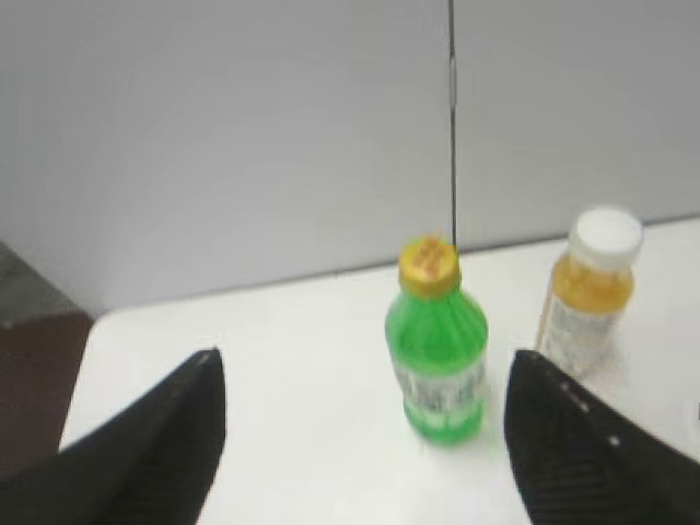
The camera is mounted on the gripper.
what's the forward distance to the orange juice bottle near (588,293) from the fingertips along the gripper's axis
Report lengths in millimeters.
224 mm
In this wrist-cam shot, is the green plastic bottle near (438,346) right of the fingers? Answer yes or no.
yes
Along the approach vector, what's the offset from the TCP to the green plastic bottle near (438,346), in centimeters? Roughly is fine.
17 cm
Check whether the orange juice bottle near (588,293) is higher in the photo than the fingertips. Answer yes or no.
yes
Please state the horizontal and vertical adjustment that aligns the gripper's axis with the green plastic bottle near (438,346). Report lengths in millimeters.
right by 46 mm and down by 89 mm
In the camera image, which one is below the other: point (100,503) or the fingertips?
point (100,503)
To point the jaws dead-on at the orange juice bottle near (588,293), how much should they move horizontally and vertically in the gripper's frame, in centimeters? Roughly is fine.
right by 15 cm and down by 8 cm
